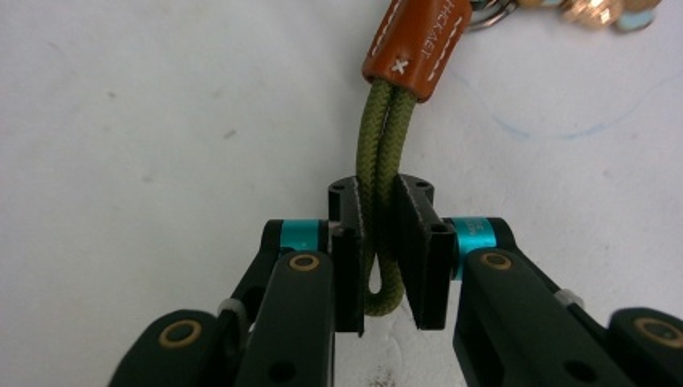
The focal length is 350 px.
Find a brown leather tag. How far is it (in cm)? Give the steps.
Pixel: (422, 24)
Edge pixels: (382, 24), (448, 55)
Span in pixels = sqrt((448 - 382)**2 + (55 - 24)**2) = 73 px
Actual span ~ 1.9 cm
Distance from the camera = focal length * actual span / span in pixels = 350 * 1.9 / 73 = 9.1 cm
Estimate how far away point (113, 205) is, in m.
0.12
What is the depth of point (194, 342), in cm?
5.1
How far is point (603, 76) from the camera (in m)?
0.12
